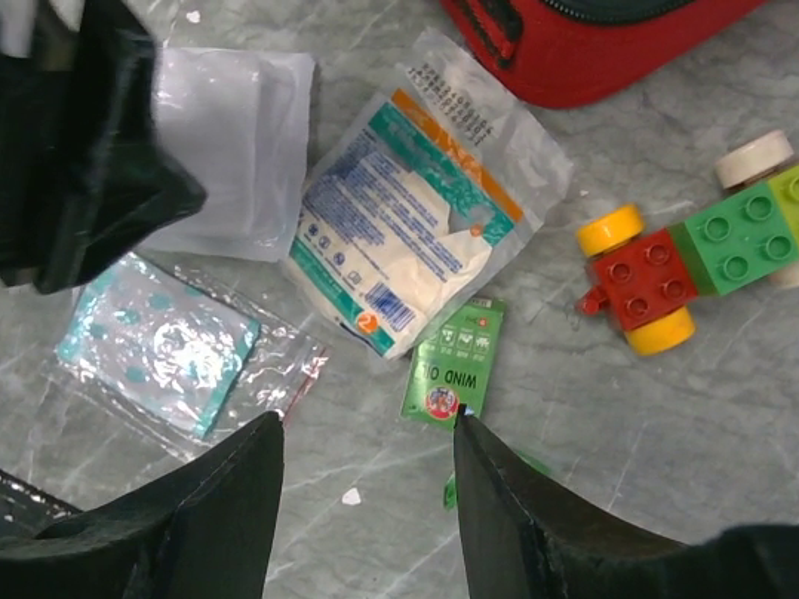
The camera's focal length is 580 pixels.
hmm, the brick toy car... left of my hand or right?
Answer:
That's right.
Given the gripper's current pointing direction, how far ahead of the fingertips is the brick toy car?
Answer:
Roughly 0.090 meters.
